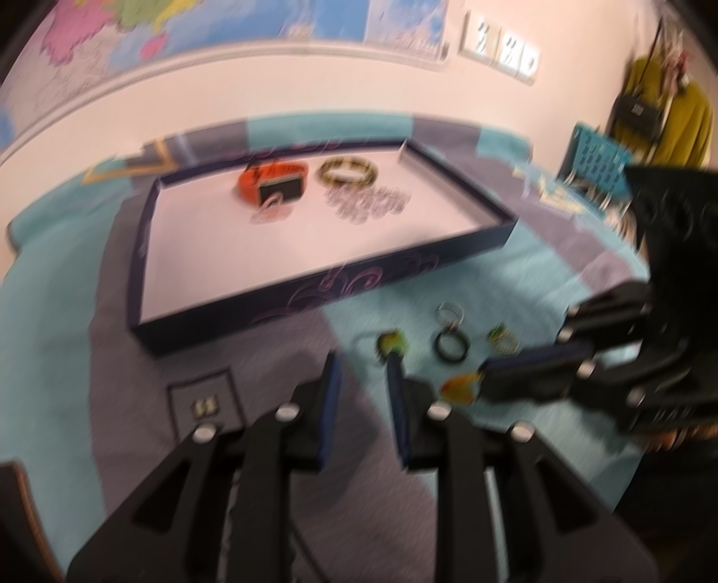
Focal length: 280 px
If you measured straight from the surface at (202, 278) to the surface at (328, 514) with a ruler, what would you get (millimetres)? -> 160
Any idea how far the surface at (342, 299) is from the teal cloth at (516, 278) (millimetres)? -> 150
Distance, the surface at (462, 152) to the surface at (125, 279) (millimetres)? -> 542
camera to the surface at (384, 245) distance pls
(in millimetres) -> 211
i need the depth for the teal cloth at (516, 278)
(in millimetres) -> 209
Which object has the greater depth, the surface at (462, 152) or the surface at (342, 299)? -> surface at (462, 152)
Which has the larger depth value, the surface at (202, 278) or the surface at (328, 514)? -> surface at (202, 278)
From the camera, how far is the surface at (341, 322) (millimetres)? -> 162
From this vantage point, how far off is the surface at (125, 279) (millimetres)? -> 154
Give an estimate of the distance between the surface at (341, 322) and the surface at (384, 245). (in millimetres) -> 79
